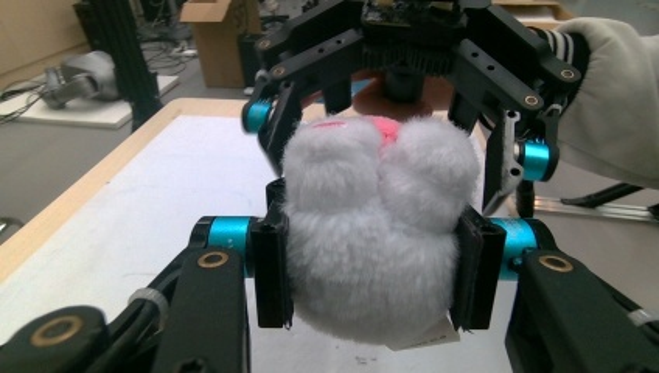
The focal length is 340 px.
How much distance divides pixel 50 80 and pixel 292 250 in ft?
8.55

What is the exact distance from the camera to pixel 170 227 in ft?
1.22

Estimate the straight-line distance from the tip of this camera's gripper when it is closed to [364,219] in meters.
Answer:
0.04

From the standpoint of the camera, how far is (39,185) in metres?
1.44

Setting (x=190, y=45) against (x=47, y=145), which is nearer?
(x=47, y=145)

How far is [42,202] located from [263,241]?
5.610 feet

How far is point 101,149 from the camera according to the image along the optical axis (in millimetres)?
1663

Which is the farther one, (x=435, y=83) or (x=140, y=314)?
(x=435, y=83)

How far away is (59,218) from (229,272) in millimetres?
457

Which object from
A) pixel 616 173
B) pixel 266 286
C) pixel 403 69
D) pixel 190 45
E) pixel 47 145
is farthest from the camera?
pixel 190 45

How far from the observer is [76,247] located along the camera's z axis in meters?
0.35

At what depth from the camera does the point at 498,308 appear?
0.29 metres

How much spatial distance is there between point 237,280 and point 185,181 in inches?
16.18

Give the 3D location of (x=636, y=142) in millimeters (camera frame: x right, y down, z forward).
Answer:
(228, -31, 247)

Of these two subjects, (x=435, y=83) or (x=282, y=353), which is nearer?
(x=435, y=83)

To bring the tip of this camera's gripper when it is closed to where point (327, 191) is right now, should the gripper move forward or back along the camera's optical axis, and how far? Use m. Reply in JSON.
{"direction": "back", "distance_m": 0.034}

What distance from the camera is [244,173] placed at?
1.479 ft

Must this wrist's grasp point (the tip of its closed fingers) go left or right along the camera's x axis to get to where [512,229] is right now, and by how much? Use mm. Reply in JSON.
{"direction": "right", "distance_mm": 35}

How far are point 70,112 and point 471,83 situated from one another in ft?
7.76

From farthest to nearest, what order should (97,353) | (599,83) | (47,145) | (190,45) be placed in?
(190,45) > (47,145) > (599,83) > (97,353)

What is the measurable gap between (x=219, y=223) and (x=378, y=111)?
0.14m

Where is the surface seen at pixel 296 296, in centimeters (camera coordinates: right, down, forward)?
(-0.8, 2.7, 8.3)

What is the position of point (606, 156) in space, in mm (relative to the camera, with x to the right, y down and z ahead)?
(217, -22, 260)

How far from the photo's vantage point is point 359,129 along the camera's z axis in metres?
0.08

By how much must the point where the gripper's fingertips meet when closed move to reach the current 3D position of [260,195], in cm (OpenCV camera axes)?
(-9.5, 0.6, 30.4)

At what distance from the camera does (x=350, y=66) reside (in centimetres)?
16.7

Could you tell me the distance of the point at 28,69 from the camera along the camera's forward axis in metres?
2.37
